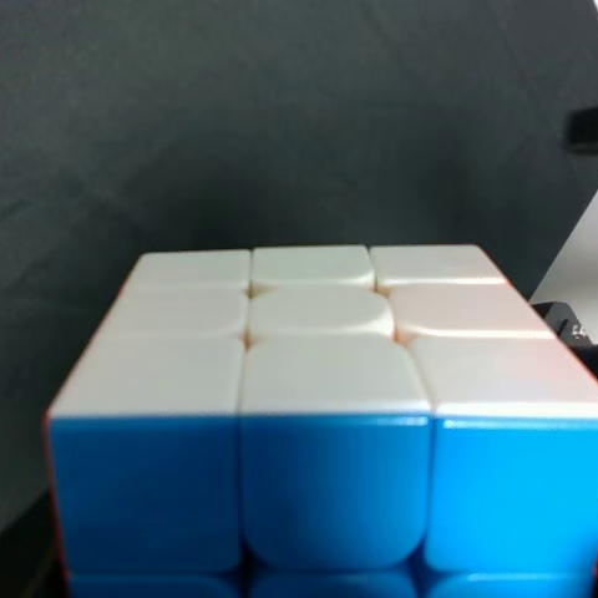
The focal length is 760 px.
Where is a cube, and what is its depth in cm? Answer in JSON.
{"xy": [334, 420], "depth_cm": 7.5}
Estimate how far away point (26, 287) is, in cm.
31.8
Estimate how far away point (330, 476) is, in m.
0.08
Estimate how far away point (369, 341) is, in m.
0.09
